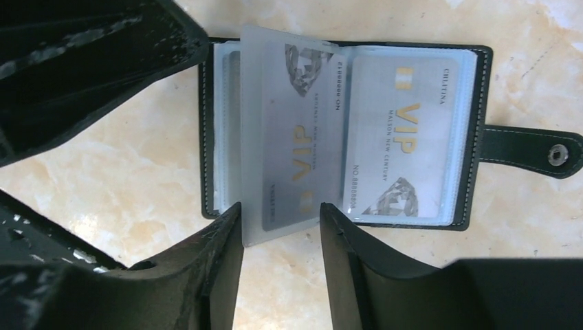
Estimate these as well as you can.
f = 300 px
How wide does the pale VIP credit card at (403, 86) measure, in cm? Round it. Format: JSON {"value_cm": 5}
The pale VIP credit card at (403, 86) — how long is it, in cm? Round it. Format: JSON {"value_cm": 9}
